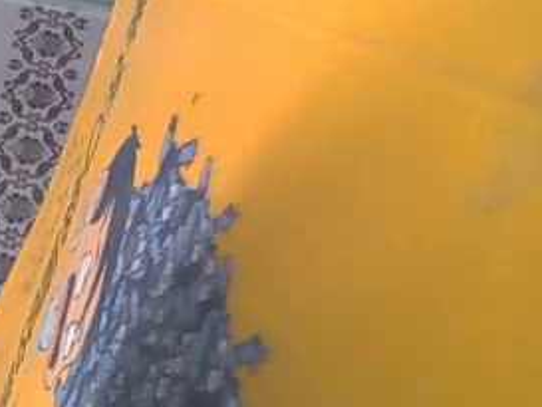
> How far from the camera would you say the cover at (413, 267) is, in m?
0.064
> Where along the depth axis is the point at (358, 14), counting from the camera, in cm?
8.7
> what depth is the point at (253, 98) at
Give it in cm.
10.3
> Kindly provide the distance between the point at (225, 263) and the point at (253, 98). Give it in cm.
2.4
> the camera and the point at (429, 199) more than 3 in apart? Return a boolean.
false
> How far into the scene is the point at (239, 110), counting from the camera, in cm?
10.5
